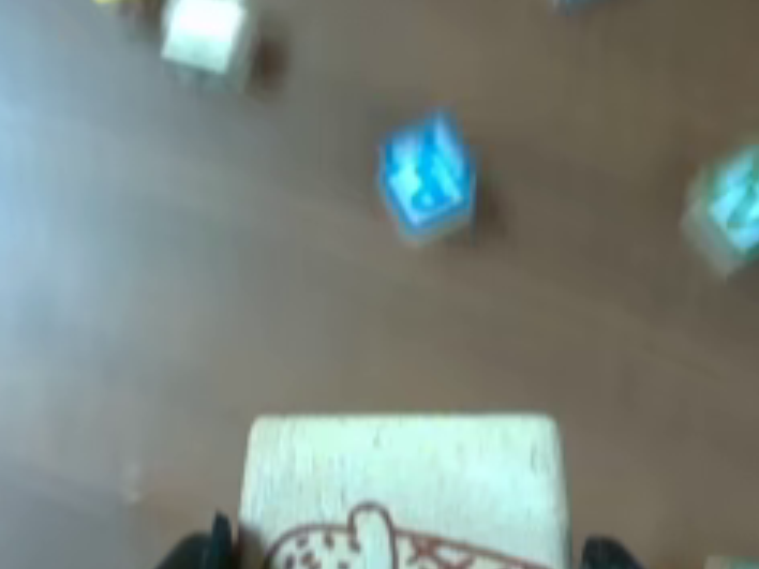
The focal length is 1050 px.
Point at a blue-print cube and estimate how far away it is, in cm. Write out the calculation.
Position in the image: (429, 165)
Opposite edges: (384, 197), (470, 162)
Apparent size = √((470 − 384)² + (197 − 162)²) = 93 px
Actual size ≈ 3.7 cm
Distance from the camera = focal length × actual size / apparent size = 1050 × 3.7 / 93 = 41.8 cm
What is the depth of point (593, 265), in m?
0.431
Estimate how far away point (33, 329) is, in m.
0.432
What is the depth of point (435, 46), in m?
0.456
